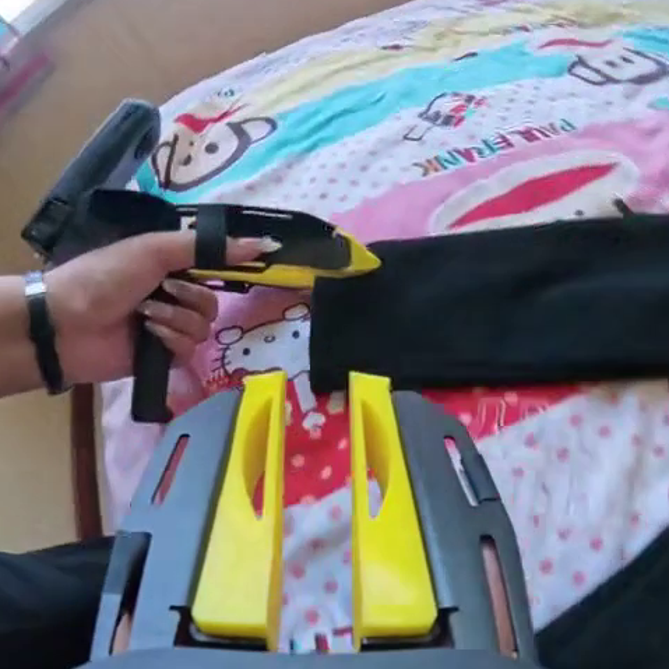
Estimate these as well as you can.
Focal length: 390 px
What's the camera depth reading for the surface at (74, 365)?
Approximately 20 cm.
what is distance between the surface at (595, 506) and the surface at (548, 488)
Approximately 3 cm.
What's the range from the camera to the surface at (605, 147)?
Approximately 30 cm.
Between the surface at (595, 506) and the surface at (407, 361), how much farther out is the latter?
Approximately 7 cm.
Next: depth of the surface at (548, 488) minus depth of the surface at (136, 578).
Approximately 13 cm.
